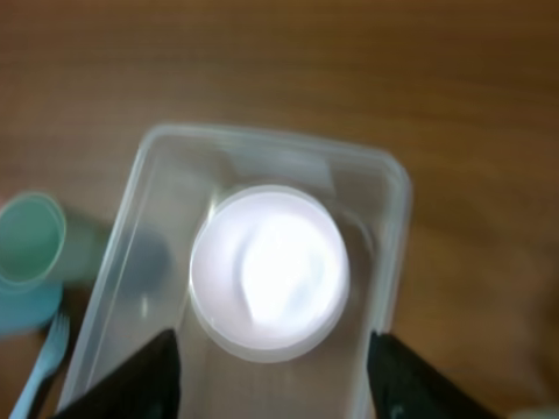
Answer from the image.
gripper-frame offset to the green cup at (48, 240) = Left 21.3 cm / down 9.5 cm / forward 22.0 cm
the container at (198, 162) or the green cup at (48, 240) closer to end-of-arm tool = The container
